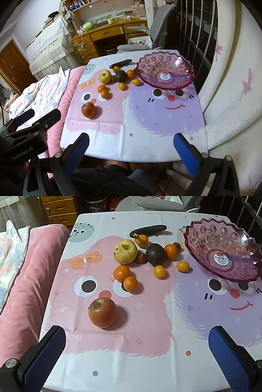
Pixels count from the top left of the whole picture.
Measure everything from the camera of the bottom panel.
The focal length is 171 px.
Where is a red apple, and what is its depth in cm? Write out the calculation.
Pixel: (102, 313)
Edges: (92, 301), (114, 323)
Size in the image = sqrt((114 - 92)^2 + (323 - 301)^2) = 31 px
Real size: about 6.9 cm
Depth = focal length * real size / size in the image = 171 * 6.9 / 31 = 38.1 cm
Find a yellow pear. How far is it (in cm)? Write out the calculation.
Pixel: (125, 251)
Edges: (118, 262), (133, 241)
Size in the image = sqrt((133 - 118)^2 + (262 - 241)^2) = 26 px
Real size: about 7.3 cm
Depth = focal length * real size / size in the image = 171 * 7.3 / 26 = 48.0 cm
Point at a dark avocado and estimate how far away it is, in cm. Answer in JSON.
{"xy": [155, 254], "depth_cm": 46.4}
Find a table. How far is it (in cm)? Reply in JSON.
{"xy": [192, 371], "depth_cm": 32.6}
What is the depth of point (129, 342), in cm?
37.4
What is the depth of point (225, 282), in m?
0.461
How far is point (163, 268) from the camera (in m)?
0.497
